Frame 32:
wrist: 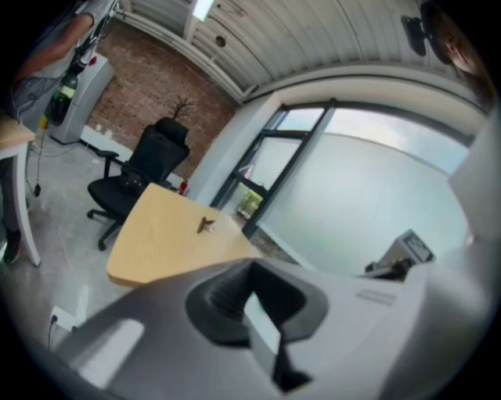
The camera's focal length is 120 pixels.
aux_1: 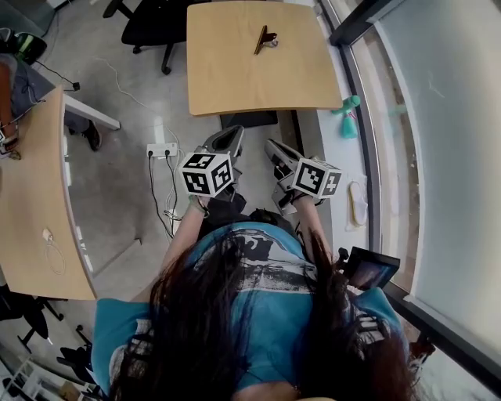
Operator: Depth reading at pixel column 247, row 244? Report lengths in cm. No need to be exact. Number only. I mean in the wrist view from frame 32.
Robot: 70
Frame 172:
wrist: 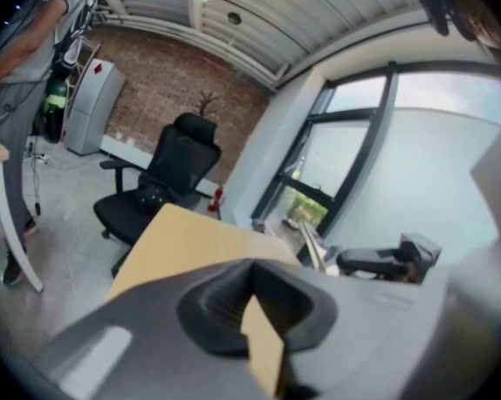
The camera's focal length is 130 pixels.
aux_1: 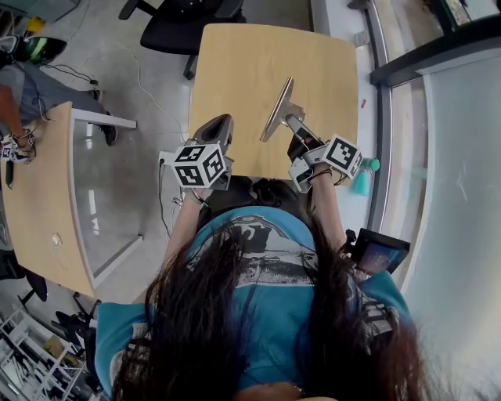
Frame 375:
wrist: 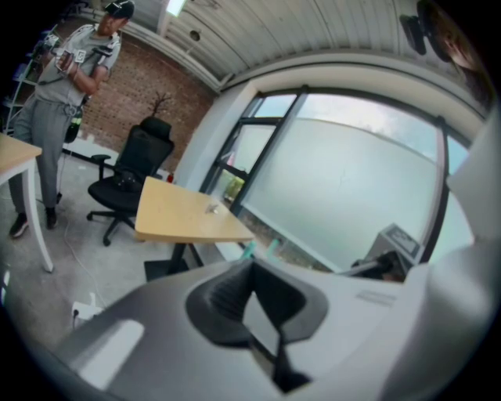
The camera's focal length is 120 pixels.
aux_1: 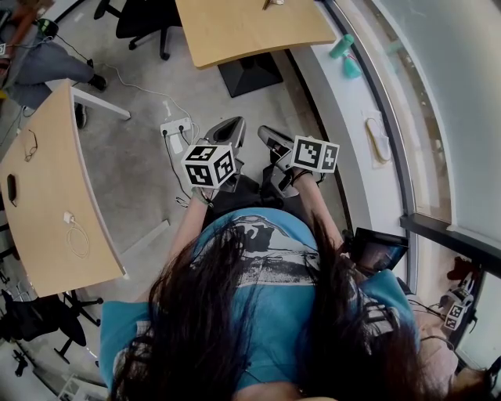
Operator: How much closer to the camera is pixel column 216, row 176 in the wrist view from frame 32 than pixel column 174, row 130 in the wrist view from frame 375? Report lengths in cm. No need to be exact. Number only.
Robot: 32
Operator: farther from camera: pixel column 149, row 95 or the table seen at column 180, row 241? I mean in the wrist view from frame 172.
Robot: pixel column 149, row 95
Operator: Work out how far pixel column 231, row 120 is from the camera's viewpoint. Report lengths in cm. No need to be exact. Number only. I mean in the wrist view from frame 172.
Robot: 222
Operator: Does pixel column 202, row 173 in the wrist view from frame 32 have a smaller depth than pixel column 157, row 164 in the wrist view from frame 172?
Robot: nope
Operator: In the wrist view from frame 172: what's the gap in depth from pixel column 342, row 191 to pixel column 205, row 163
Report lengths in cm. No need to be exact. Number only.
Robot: 14
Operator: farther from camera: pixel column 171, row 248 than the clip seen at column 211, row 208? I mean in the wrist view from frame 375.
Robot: yep
